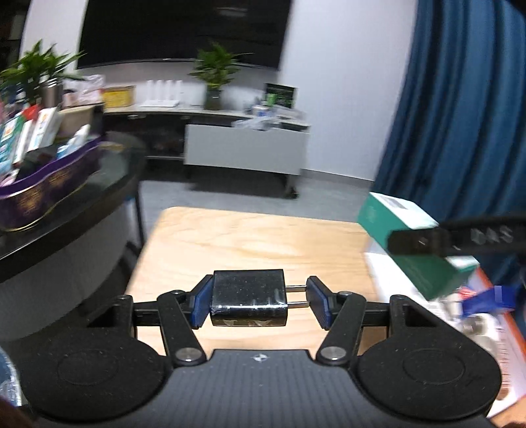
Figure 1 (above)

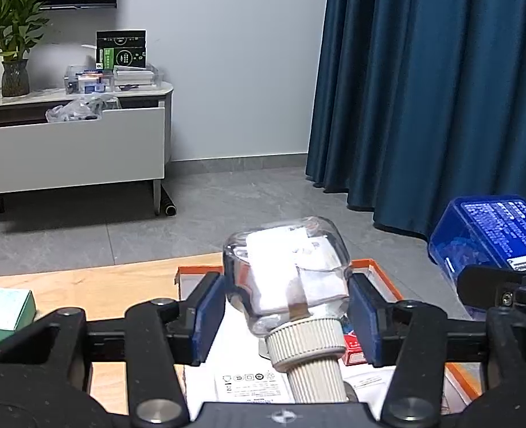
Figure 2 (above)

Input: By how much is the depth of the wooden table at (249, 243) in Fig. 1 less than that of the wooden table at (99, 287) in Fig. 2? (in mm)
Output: 103 mm
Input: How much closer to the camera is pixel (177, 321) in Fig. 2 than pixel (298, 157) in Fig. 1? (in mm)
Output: 1108 mm
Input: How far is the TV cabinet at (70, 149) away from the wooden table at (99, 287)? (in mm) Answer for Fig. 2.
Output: approximately 853 mm
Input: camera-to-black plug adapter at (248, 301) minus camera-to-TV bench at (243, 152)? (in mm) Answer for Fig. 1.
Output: approximately -1041 mm
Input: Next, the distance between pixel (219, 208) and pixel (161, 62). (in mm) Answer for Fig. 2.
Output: approximately 631 mm
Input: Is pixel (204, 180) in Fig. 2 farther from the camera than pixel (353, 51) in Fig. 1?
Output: yes
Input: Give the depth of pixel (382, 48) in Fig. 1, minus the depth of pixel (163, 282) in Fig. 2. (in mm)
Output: 724 mm
